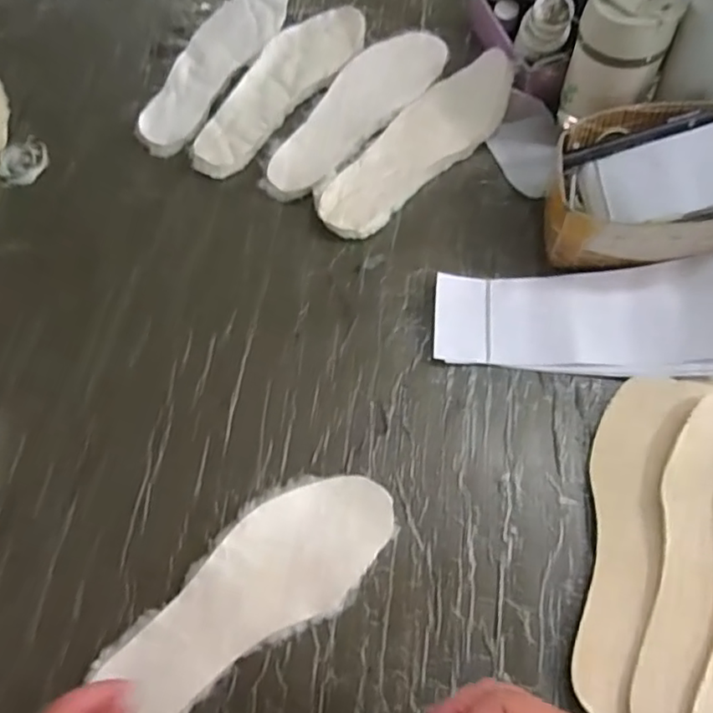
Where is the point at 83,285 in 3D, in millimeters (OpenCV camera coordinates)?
(-291, -75, 646)

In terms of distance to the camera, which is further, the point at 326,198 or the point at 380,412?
the point at 326,198

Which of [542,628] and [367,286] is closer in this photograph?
[542,628]

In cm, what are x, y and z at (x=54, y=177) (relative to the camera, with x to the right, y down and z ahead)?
(-34.7, -20.5, 69.7)

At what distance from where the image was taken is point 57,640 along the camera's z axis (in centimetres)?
48.9

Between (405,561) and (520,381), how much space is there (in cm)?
19.3

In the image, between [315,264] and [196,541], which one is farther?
[315,264]

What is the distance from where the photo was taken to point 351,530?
493mm

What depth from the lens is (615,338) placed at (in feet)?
1.842

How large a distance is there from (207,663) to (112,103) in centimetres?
63.2

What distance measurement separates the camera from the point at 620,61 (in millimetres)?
569

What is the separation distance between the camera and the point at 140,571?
0.511 metres

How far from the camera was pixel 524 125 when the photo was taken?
0.677 metres

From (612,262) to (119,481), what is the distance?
50.2 centimetres

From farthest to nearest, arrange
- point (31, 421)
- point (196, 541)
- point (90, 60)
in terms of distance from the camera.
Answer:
point (90, 60) → point (31, 421) → point (196, 541)

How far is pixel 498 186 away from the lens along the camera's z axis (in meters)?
0.649

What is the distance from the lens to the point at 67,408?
0.585 metres

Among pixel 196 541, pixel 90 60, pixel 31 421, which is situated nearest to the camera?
pixel 196 541

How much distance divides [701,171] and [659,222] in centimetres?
6.9

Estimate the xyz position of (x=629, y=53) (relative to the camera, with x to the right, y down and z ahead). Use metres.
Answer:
(0.246, -0.273, 0.546)

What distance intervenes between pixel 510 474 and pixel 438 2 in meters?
0.602

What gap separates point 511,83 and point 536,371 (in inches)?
12.43

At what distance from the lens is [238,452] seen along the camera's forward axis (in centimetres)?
55.1
